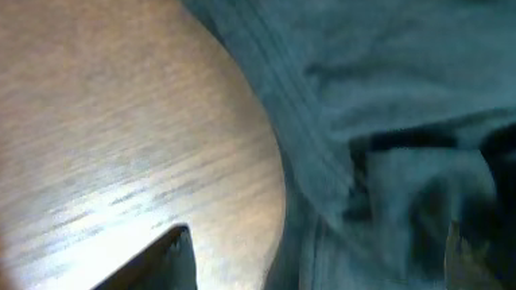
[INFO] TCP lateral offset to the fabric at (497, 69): 0.077 m right.
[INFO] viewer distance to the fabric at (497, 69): 0.193 m.
